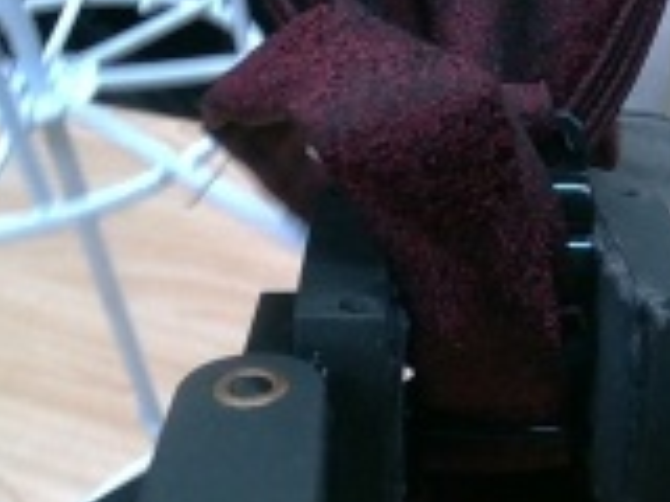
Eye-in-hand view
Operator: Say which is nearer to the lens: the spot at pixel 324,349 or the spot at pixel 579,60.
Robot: the spot at pixel 324,349
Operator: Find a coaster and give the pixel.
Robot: not visible
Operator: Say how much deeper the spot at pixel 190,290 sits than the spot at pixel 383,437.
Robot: 36.9 cm
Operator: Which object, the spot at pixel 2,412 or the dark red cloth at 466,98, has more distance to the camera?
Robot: the spot at pixel 2,412
